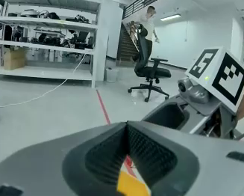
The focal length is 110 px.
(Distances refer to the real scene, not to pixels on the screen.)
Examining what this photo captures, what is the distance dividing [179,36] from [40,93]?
217.14 inches

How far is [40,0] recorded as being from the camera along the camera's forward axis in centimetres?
122.4

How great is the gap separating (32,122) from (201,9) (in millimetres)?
5775

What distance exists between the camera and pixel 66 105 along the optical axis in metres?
1.33

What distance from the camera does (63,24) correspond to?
1.44 meters

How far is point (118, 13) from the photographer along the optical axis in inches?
145.30

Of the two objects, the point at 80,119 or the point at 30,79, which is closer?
the point at 80,119

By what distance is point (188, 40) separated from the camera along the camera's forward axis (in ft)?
12.92

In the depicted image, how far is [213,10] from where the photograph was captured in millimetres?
2534

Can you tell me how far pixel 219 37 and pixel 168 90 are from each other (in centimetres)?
304.2

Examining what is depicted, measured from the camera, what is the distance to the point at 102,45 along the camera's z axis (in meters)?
2.10

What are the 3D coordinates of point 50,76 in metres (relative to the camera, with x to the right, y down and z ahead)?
(-1.166, -0.299, 1.640)

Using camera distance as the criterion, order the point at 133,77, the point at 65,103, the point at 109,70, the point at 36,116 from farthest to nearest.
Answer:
the point at 133,77 → the point at 109,70 → the point at 65,103 → the point at 36,116

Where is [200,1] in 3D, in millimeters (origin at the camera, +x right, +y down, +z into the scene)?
(2831, -3204, 2432)

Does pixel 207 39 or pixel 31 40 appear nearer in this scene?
pixel 31 40

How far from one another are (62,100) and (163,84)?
229.2 centimetres

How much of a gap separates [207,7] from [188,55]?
2.16 meters

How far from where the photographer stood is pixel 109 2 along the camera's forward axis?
1736mm

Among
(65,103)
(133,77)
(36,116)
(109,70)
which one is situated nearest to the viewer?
(36,116)

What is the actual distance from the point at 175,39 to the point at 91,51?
15.260ft

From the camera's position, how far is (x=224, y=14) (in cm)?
224.9

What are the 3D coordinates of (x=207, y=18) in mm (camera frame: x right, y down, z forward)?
(3322, -2817, 2878)
